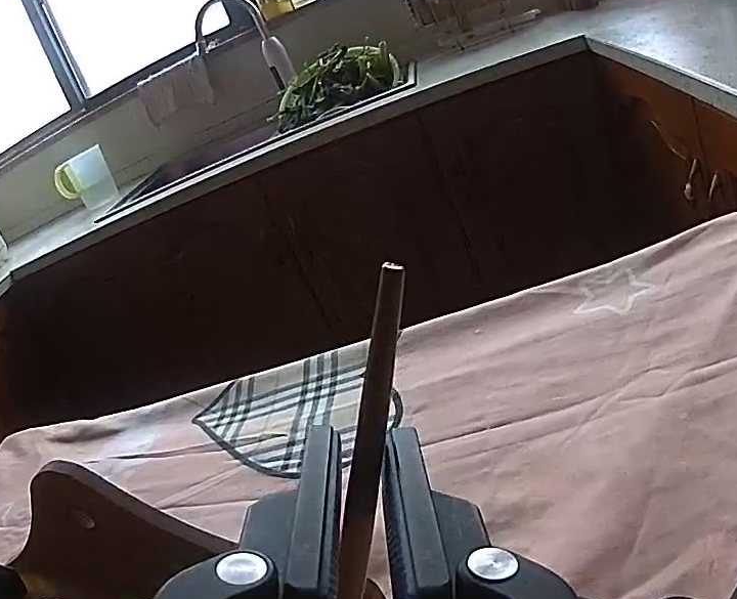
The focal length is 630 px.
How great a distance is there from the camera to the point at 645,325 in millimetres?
388

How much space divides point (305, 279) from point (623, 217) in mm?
685

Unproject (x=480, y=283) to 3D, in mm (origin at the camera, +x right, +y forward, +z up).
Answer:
(238, 1329, 34)

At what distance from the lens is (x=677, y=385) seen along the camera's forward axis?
328 millimetres

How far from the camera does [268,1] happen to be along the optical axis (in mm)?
1579

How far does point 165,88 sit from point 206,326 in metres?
0.77

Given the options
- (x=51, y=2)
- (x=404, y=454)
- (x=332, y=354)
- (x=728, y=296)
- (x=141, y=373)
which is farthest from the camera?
(x=51, y=2)

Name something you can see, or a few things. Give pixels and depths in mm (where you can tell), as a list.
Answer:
- brown chopstick [383,347]
- pink cloth [691,397]: 316 mm

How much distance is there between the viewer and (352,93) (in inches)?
52.70

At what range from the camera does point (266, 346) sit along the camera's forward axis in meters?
1.44

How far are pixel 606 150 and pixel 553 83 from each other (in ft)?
0.56

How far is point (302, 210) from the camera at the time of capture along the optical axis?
1277mm

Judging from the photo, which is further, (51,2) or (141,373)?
(51,2)

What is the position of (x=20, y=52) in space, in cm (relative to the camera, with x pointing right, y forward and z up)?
(-122.9, 186.9, 87.2)

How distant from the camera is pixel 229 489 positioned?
16.20 inches

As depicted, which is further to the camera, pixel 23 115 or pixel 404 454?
pixel 23 115

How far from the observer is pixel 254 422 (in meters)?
0.48

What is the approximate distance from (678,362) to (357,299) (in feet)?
3.43
